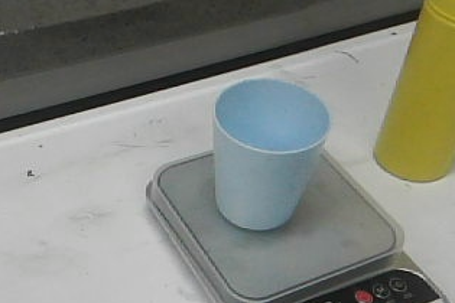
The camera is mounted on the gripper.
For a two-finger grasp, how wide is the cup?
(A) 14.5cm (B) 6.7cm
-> B
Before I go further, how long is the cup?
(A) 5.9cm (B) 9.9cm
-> B
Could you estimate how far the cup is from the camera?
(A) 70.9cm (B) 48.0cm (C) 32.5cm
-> B
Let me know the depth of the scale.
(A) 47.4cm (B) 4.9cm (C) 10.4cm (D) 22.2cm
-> A
